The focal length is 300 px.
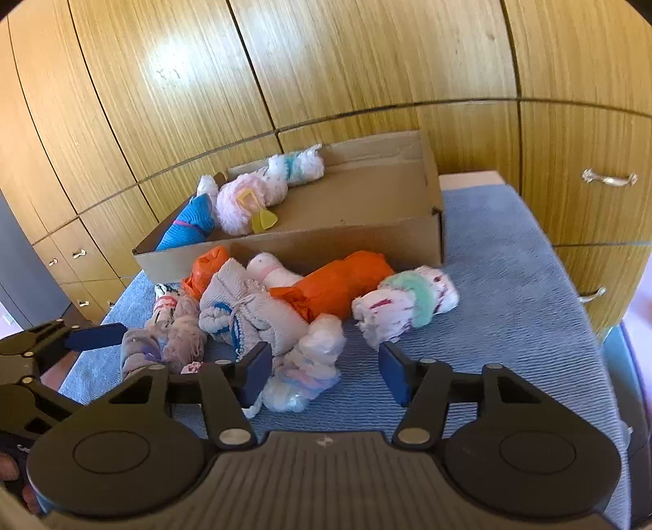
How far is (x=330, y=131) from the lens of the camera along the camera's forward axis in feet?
1.270

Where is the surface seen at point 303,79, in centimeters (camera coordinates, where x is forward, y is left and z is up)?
(34.4, 2.8, 26.6)

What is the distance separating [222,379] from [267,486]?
0.044m

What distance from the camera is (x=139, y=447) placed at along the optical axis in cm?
4.6

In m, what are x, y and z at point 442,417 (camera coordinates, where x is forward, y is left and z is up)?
(0.062, -0.027, -0.032)

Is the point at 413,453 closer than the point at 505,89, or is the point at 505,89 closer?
the point at 413,453

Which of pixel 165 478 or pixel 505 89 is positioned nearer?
pixel 165 478

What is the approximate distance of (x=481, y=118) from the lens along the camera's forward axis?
14.13 inches

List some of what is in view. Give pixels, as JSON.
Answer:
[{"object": "open cardboard box", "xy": [326, 248]}, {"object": "teal band", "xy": [422, 301]}]

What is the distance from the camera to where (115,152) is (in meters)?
0.475

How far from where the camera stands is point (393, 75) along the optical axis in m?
0.325

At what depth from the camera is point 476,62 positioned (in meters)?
0.305

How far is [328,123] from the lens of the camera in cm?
38.1

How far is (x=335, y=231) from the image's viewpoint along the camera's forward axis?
0.215m

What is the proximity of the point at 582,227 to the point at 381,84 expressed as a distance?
17.87 inches

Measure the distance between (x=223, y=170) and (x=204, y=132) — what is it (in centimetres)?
7.0

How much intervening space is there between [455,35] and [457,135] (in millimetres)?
156
